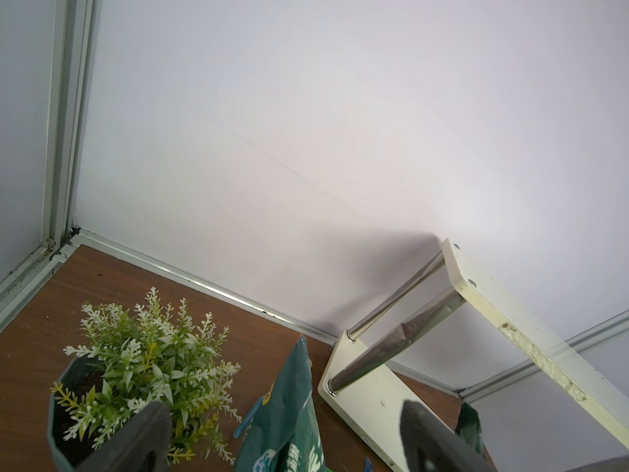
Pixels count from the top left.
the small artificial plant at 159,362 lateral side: left
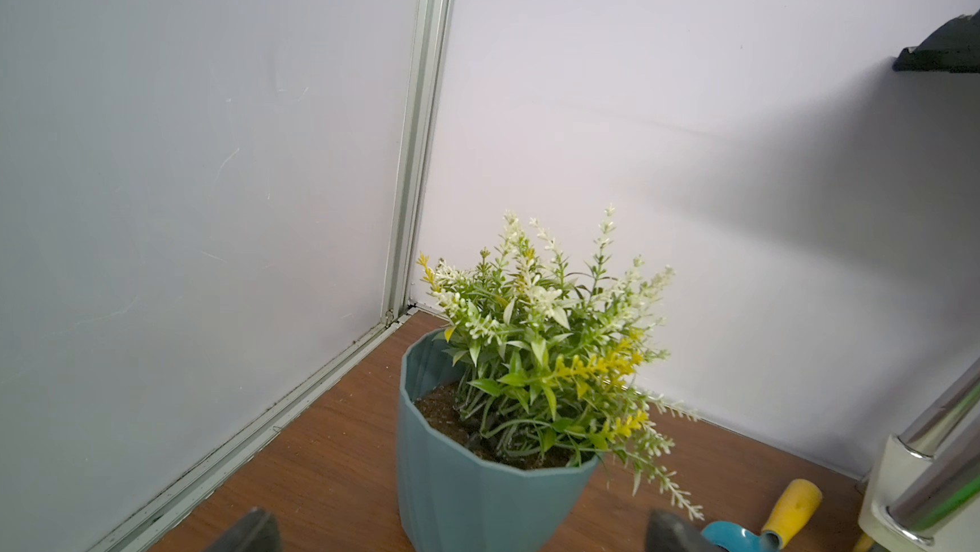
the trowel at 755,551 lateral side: right
